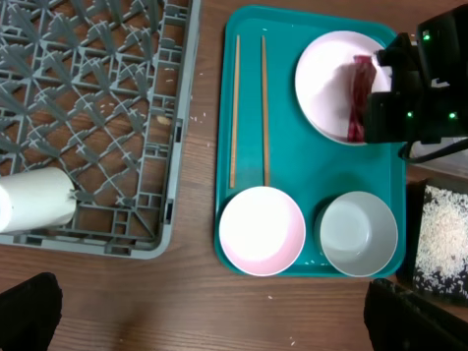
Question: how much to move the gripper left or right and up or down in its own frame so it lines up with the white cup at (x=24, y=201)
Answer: Left by 0.203 m, then down by 0.099 m

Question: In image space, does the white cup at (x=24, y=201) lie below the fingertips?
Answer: No

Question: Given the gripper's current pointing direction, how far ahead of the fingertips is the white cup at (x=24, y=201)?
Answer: About 0.222 m

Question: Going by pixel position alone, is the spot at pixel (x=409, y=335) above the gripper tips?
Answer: No

